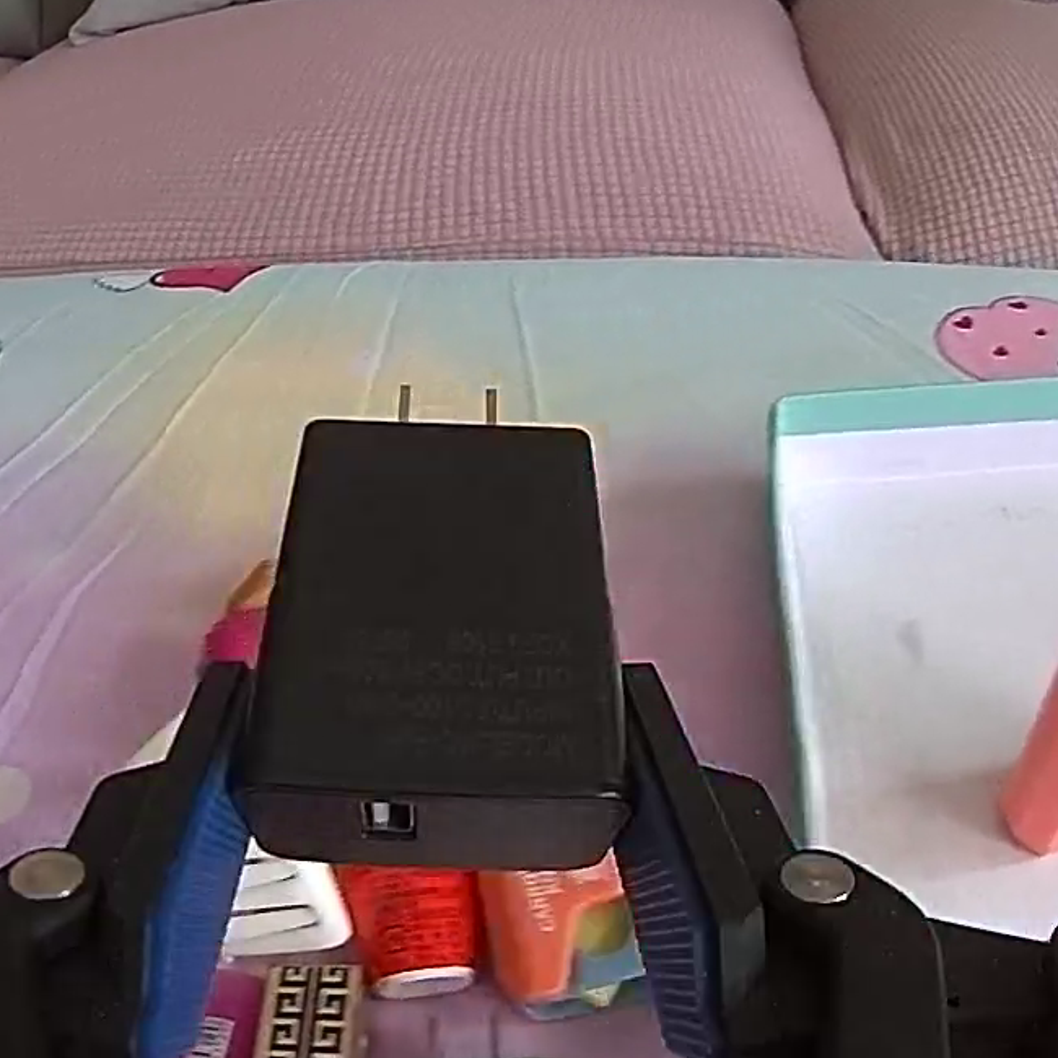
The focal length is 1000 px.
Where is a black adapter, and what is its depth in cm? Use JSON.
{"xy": [432, 712], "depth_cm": 10.0}
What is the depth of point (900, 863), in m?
0.181
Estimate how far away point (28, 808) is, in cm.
23.3
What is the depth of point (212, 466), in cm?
32.5
